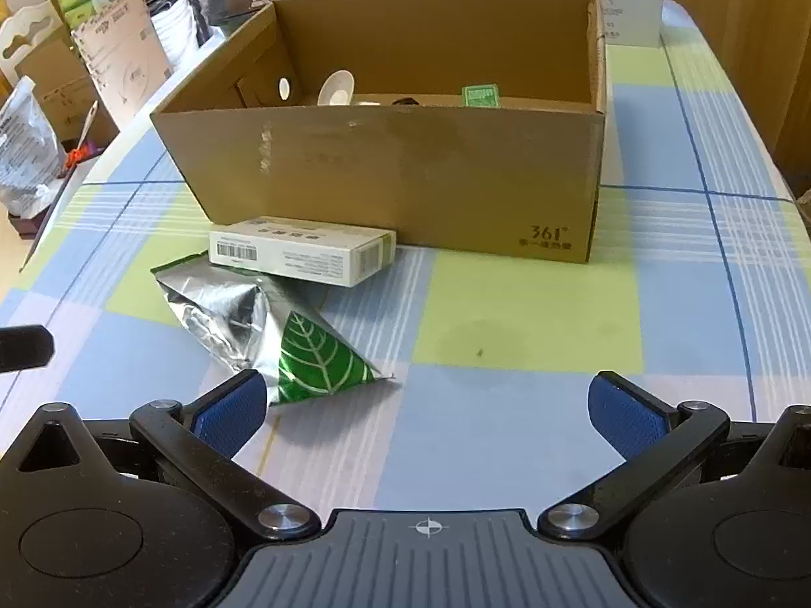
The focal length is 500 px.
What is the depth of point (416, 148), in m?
0.298
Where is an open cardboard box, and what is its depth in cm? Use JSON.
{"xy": [403, 177], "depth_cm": 32.0}
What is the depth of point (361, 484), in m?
0.258
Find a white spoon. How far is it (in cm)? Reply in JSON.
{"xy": [337, 88], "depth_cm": 44.3}
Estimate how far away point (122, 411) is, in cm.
30.5
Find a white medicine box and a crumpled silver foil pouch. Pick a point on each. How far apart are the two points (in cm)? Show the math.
White medicine box: at (301, 250), depth ≈ 30.8 cm
Crumpled silver foil pouch: at (232, 315), depth ≈ 30.8 cm
Offset across the image ≈ 6.5 cm
Depth offset = 30.8 − 30.8 = 0.0 cm
Distance = √(offset across the image² + depth offset²) = √(6.5² + 0.0²) = 6.5 cm
